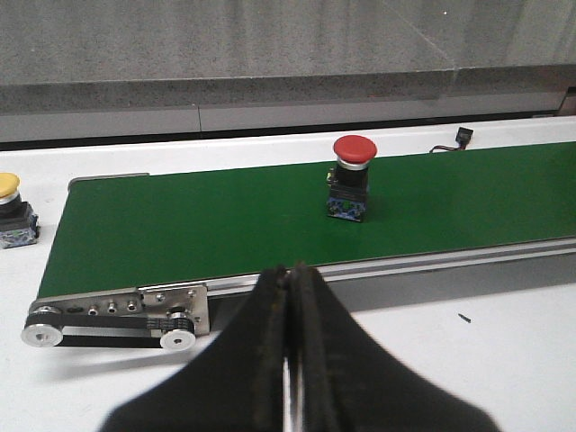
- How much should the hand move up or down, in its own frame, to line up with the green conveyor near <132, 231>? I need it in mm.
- It's 98mm down.
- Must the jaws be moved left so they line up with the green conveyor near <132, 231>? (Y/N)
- Y
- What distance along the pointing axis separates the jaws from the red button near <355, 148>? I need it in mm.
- About 287mm, forward only.
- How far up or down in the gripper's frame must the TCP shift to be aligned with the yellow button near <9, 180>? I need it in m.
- It's 0.068m down in the gripper's frame.
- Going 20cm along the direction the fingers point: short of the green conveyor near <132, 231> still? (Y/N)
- Y
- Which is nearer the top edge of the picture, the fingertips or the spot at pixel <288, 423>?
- The fingertips are closer to the top edge than the spot at pixel <288, 423>.
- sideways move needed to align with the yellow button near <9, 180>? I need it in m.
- 0.272m left, roughly.
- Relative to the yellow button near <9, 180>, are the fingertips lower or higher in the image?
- In the image, the fingertips appear lower than the yellow button near <9, 180>.
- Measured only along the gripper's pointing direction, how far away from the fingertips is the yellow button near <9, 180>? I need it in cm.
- 32.9cm or so.
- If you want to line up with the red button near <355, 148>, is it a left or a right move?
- My answer: right.
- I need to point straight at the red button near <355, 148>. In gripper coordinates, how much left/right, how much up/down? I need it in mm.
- It's 63mm right and 26mm down.
